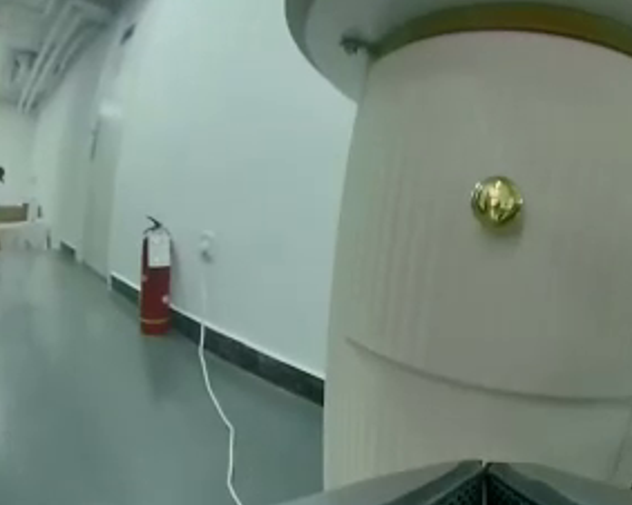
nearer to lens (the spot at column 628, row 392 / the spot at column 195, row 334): the spot at column 628, row 392
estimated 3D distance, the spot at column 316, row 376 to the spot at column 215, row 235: 650 millimeters
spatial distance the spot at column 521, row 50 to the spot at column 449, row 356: 190 millimeters
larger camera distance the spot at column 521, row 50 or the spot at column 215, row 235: the spot at column 215, row 235
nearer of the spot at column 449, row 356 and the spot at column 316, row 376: the spot at column 449, row 356
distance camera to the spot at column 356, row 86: 398 millimeters
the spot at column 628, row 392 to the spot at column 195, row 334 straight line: 1484 millimeters
